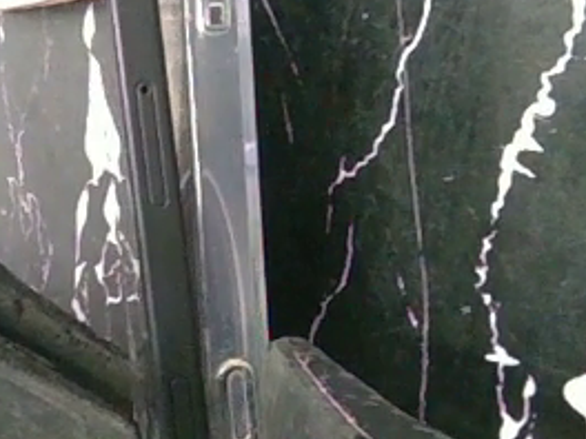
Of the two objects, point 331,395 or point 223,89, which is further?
point 223,89

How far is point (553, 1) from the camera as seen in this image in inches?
5.82

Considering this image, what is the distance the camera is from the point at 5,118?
284mm

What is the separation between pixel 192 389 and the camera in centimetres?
15.5

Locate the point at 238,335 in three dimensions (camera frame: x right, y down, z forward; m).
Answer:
(-0.009, 0.019, 0.156)

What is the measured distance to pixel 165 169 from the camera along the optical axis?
153 mm

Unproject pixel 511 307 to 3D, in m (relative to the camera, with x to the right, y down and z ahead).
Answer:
(0.033, 0.014, 0.156)

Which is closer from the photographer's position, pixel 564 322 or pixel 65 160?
pixel 564 322

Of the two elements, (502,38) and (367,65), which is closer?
(502,38)

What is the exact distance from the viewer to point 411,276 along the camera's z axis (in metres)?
0.170

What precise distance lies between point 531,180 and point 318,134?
1.80 inches

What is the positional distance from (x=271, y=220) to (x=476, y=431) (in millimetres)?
58

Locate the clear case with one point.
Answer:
[227, 258]

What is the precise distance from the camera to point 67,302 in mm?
261

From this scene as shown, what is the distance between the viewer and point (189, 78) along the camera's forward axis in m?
0.154

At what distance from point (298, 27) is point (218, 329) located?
0.210 feet

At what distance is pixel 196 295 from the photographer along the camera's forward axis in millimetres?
155

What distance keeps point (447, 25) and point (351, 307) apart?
5.3cm
